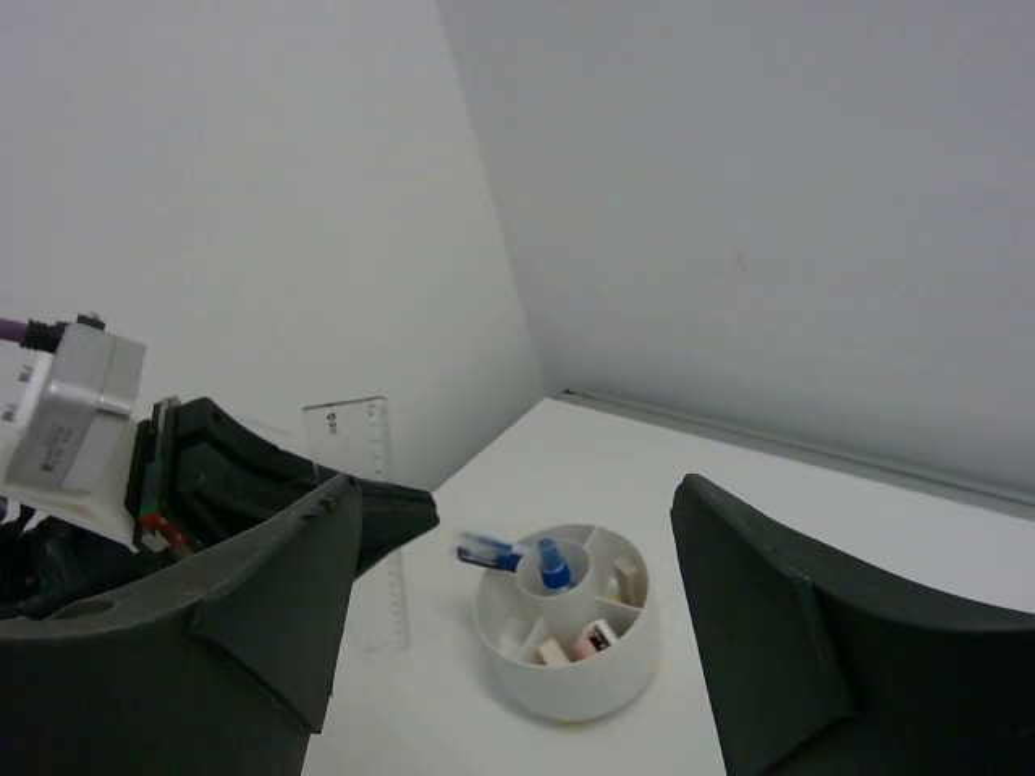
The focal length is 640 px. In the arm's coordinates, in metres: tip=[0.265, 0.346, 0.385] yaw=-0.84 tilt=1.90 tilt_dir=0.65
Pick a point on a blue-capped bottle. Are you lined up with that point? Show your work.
Blue-capped bottle: pixel (555, 573)
Where the gripper would land if lowered vertically: below the image
Offset right in the image: about -0.041 m
Offset up in the image: about 0.239 m
Image right, in the arm's axes = (cos(yaw), sin(yaw)) = (cos(-0.84), sin(-0.84)) = (0.667, -0.745)
Image up, in the arm's axes = (-sin(yaw), cos(yaw)) = (0.745, 0.667)
Move = offset right * image right + offset up * image up = -0.041 * (0.667, -0.745) + 0.239 * (0.745, 0.667) = (0.151, 0.190) m
Target = tip + move = (0.265, 0.346) + (0.151, 0.190) = (0.416, 0.536) m
Distance to move = sqrt(0.151^2 + 0.190^2) = 0.243 m
Lined up (within 0.02 m)? 0.243 >= 0.02, so no
